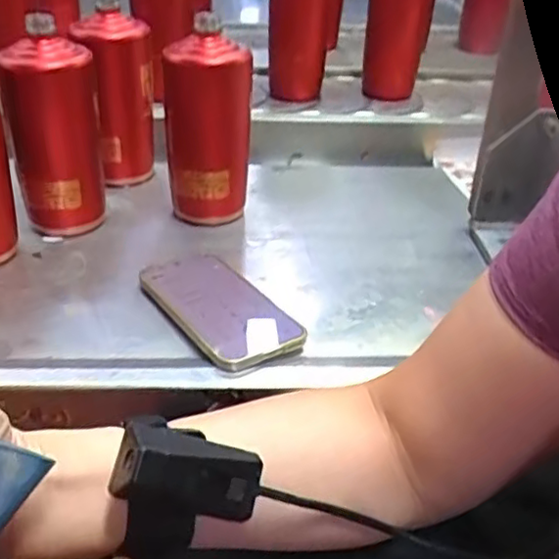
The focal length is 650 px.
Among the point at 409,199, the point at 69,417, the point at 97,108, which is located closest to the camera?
the point at 69,417

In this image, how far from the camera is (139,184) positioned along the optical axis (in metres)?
0.753

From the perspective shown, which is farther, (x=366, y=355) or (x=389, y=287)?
(x=389, y=287)

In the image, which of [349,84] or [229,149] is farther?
[349,84]

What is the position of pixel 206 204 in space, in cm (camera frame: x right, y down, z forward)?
(-7.4, -7.6, 65.6)

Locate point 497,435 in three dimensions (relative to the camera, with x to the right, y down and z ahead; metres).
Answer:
(0.115, 0.082, 0.345)

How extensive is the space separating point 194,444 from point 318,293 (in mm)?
282

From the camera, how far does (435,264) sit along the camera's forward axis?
61.8 centimetres

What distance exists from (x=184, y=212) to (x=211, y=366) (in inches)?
10.36

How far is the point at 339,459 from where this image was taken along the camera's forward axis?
1.183 feet

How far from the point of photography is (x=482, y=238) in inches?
25.46

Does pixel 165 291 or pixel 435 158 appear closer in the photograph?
pixel 165 291

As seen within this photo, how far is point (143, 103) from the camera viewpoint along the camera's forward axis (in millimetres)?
709

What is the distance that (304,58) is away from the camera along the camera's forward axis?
921 millimetres

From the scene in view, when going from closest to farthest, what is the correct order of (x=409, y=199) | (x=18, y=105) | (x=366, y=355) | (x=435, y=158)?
(x=366, y=355)
(x=18, y=105)
(x=409, y=199)
(x=435, y=158)

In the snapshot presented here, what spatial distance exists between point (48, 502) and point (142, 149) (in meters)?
0.502

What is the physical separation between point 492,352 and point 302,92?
68.0 cm

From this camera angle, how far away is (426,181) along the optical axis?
81.1 centimetres

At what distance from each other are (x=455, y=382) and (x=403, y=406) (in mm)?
34

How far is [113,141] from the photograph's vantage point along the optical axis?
69.5 centimetres

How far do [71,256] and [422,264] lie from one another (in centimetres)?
33.0

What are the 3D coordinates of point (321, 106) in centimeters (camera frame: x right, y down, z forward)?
(6.0, -24.9, 93.5)

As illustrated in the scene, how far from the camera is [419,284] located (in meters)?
0.584
